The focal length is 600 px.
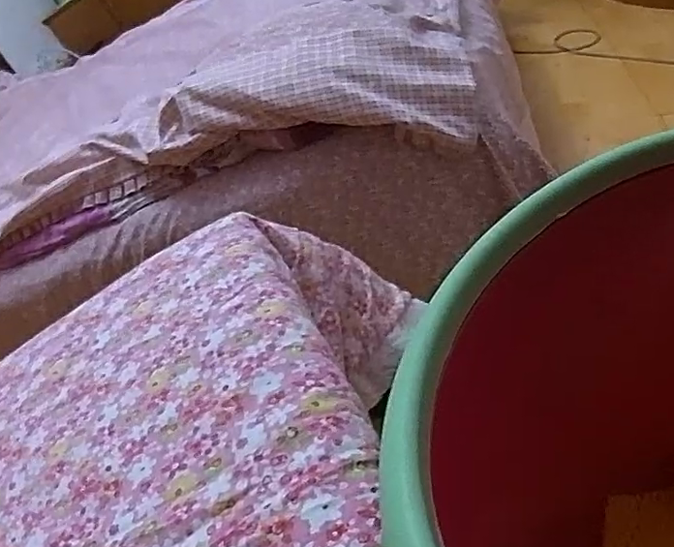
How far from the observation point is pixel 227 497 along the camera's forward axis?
7.44 inches

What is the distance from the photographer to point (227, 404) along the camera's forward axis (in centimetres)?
22.7

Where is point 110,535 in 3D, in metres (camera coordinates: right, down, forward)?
(-0.085, 0.096, 0.198)

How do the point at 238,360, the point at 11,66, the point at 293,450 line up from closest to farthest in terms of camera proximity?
the point at 293,450 → the point at 238,360 → the point at 11,66

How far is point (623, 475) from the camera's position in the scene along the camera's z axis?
315 mm

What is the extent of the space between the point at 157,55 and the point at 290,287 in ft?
3.989

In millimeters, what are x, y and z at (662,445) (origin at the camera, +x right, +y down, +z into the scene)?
(195, 89, 307)

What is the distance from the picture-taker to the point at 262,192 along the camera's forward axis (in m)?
0.668

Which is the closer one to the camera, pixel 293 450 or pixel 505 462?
pixel 293 450

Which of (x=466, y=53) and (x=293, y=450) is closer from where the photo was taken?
(x=293, y=450)

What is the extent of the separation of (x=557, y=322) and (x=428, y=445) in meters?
0.097

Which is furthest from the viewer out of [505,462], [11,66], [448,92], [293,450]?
[11,66]

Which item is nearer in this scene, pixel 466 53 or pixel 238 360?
pixel 238 360

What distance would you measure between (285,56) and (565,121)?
1025 mm

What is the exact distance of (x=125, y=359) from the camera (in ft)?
0.943

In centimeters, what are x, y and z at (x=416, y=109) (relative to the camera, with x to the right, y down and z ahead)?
(8.1, -16.7, 58.7)

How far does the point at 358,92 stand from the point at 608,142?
3.096 feet

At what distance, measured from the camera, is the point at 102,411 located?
0.857 ft

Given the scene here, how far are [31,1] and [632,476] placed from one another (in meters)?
3.696

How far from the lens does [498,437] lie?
20.7 cm

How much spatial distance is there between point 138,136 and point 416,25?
362 mm

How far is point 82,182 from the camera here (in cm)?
77.5

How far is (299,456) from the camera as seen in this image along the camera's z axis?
7.56 inches
